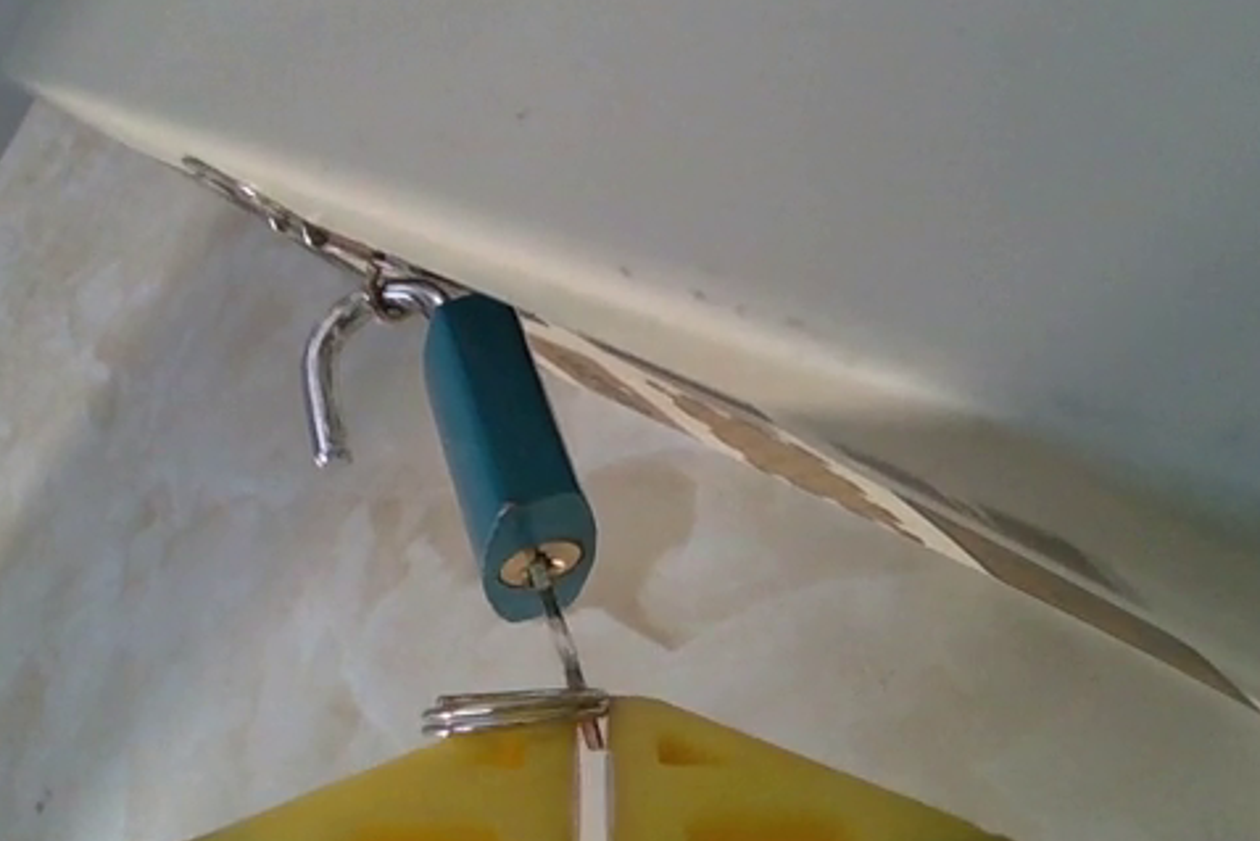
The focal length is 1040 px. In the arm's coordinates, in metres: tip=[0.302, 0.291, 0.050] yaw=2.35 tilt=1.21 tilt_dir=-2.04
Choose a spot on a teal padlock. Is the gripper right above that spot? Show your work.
Teal padlock: at (502, 454)
Where the gripper would land: (813, 827)
Offset right in the image: about 0.005 m (measured in the arm's xy plane; from this camera angle, the point appears left of the landing spot)
Offset up in the image: about 0.021 m
Image right, in the arm's axes = (cos(yaw), sin(yaw)) = (cos(2.35), sin(2.35)) = (-0.703, 0.711)
Image up, in the arm's axes = (-sin(yaw), cos(yaw)) = (-0.711, -0.703)
Move = offset right * image right + offset up * image up = 0.005 * (-0.703, 0.711) + 0.021 * (-0.711, -0.703) = (-0.018, -0.011) m
Target = tip + move = (0.302, 0.291) + (-0.018, -0.011) = (0.284, 0.280) m
Length of the move = sqrt((-0.018)^2 + (-0.011)^2) = 0.021 m
Lined up (within 0.02 m)? 0.021 >= 0.02, so no
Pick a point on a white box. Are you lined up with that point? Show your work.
White box: at (931, 32)
Where the gripper would land: (813, 827)
Offset right in the image: about 0.054 m
Offset up in the image: about 0.014 m
Image right, in the arm's axes = (cos(yaw), sin(yaw)) = (cos(2.35), sin(2.35)) = (-0.703, 0.711)
Image up, in the arm's axes = (-sin(yaw), cos(yaw)) = (-0.711, -0.703)
Move = offset right * image right + offset up * image up = 0.054 * (-0.703, 0.711) + 0.014 * (-0.711, -0.703) = (-0.048, 0.029) m
Target = tip + move = (0.302, 0.291) + (-0.048, 0.029) = (0.254, 0.320) m
Length of the move = sqrt((-0.048)^2 + 0.029^2) = 0.056 m
Lined up (within 0.02 m)? 0.056 >= 0.02, so no
